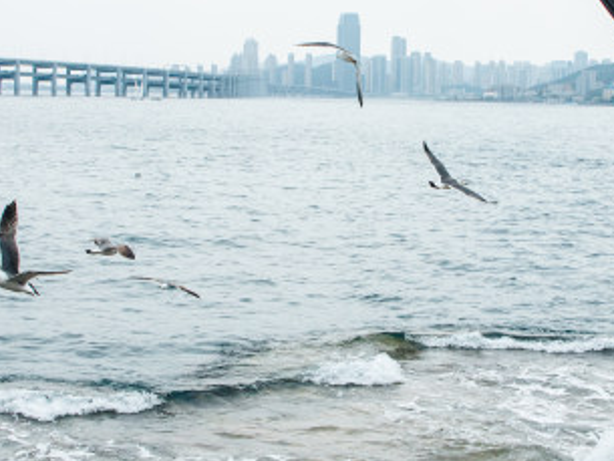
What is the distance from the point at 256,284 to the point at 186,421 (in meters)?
10.2

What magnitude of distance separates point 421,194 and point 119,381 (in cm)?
3190

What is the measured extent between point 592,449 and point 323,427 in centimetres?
285

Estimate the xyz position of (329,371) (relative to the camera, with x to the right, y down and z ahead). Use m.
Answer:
(0.29, 1.81, 15.06)

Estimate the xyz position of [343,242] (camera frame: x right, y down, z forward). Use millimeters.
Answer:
(937, 298, 29578)

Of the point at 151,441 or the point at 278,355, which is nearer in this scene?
the point at 151,441

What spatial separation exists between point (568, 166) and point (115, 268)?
4687 centimetres

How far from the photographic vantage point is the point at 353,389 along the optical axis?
14.2m

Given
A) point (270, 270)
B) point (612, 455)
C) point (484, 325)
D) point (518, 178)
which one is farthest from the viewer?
point (518, 178)

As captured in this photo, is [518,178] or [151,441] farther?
[518,178]

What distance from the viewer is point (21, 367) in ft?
51.5

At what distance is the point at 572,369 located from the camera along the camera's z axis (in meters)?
15.6

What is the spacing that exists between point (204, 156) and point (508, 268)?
46525 mm

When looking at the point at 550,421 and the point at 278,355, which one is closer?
the point at 550,421

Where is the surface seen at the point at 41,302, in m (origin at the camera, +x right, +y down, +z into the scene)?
(-4.55, 1.23, 20.27)

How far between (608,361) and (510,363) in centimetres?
150

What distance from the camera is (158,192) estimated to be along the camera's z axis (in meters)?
44.4

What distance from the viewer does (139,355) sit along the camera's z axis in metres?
16.5

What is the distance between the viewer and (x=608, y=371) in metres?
15.6

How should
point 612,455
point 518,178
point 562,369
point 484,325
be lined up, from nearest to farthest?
point 612,455 < point 562,369 < point 484,325 < point 518,178

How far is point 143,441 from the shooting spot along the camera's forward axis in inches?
480

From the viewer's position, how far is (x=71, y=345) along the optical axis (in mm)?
17163

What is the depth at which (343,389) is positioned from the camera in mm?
14198
